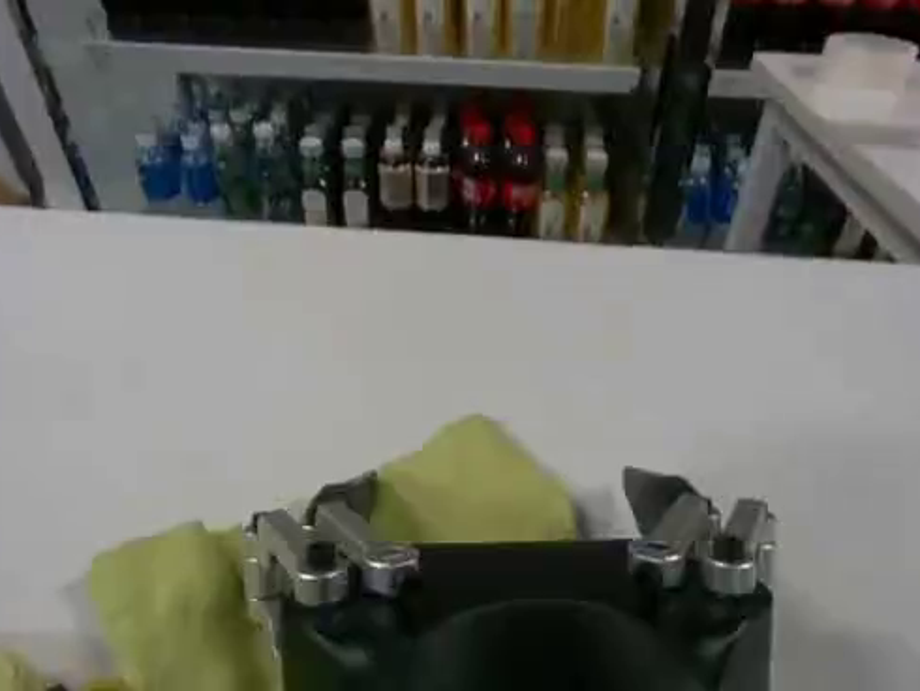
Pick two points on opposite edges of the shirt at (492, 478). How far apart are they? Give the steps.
Real span ≈ 6.8 cm
Endpoints: (378, 478), (560, 478)
Span in the image = 560 - 378 = 182 px
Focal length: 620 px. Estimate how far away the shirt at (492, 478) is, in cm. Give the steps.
Distance from the camera = focal length · real span / span in the image = 620 · 6.8 / 182 = 23.2 cm
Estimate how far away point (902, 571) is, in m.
0.210
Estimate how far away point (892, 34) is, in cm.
94.9
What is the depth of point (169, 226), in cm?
37.3
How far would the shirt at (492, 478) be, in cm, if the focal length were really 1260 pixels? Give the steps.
Distance from the camera = focal length · real span / span in the image = 1260 · 6.8 / 182 = 47.1 cm
